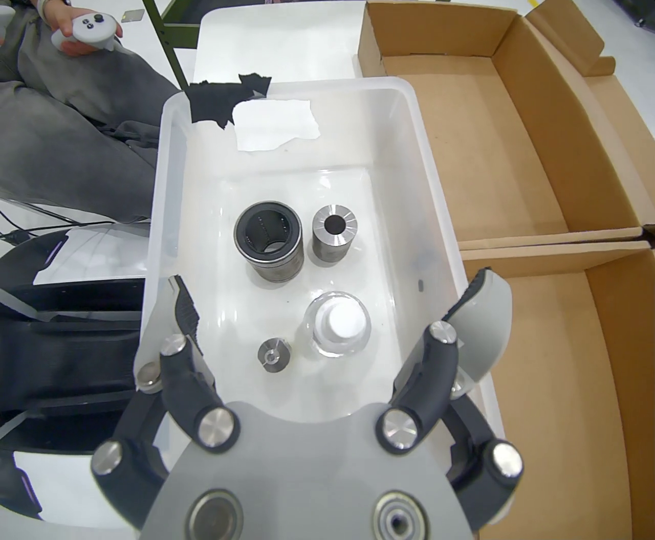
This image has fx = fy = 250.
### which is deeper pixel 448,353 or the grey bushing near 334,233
the grey bushing near 334,233

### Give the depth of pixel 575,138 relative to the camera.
about 24.1cm

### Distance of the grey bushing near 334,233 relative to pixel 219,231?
about 12.4cm

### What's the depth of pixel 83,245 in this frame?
about 48.2cm

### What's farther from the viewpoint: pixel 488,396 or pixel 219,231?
pixel 219,231

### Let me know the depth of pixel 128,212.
about 41.3cm

